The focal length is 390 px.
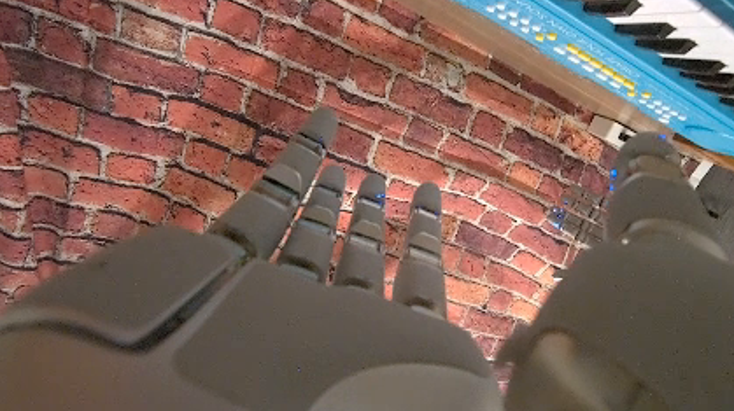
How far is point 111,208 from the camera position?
876 mm

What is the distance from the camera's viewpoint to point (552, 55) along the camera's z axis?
0.317 meters

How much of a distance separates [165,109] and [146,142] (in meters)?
0.079

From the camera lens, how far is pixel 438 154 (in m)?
0.885

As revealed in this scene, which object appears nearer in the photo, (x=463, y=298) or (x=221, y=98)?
(x=221, y=98)

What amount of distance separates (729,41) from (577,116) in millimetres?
814

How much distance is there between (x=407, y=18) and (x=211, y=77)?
42.0 centimetres

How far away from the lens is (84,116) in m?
0.798

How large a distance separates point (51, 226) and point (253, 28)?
57.5cm

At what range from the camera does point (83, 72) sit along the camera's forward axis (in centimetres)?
76.9

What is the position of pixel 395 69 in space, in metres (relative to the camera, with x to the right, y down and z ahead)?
(0.063, -0.270, 0.825)

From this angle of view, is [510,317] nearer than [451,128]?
No

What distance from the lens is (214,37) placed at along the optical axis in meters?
0.782

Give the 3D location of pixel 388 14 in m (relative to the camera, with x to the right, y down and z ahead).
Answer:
(0.047, -0.370, 0.809)

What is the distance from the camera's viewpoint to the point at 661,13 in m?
0.204

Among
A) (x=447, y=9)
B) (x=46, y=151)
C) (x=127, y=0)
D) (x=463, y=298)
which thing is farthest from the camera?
(x=463, y=298)

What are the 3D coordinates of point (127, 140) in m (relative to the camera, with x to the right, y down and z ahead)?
(-0.486, -0.123, 0.829)

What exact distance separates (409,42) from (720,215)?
1836mm

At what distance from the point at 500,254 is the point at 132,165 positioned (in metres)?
0.903

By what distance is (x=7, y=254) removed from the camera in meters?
0.850

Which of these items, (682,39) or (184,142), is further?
(184,142)

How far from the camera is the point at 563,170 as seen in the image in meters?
0.974

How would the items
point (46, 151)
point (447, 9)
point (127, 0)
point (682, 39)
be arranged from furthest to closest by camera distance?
point (46, 151)
point (127, 0)
point (447, 9)
point (682, 39)
